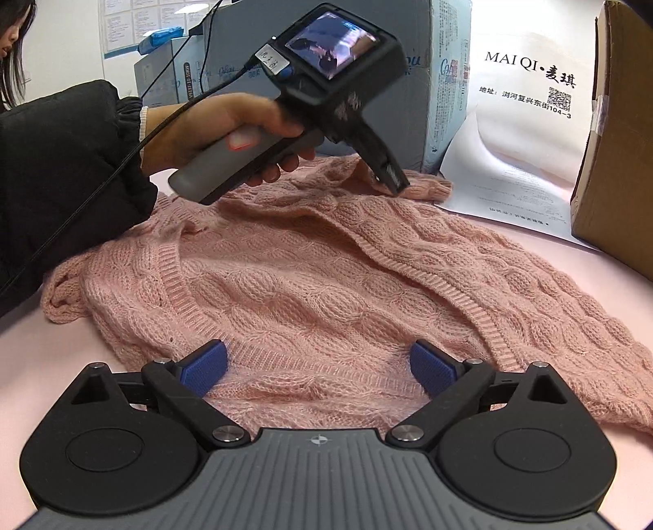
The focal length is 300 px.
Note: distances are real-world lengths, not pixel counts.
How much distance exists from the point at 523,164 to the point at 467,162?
0.426 feet

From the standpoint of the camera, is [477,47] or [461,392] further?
[477,47]

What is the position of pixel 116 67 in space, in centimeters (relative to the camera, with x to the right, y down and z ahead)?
(-154.1, -157.7, 151.8)

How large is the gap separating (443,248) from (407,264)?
0.104 ft

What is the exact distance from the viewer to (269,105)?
166mm

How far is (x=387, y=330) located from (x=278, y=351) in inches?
2.28

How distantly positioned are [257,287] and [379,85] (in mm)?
144

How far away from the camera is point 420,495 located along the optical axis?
0.04 m

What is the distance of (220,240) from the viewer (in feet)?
0.76

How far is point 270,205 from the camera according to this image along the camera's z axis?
24.7 centimetres

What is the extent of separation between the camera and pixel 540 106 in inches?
13.22

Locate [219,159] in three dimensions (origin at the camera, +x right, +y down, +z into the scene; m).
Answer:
(-0.064, -0.074, 0.181)

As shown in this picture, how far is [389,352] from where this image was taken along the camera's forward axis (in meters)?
0.15

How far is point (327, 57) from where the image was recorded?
5.76 inches

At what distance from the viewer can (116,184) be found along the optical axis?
0.17 meters

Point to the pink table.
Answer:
(612, 277)

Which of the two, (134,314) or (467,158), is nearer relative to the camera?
(134,314)

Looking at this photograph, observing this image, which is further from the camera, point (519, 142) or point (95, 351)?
point (519, 142)
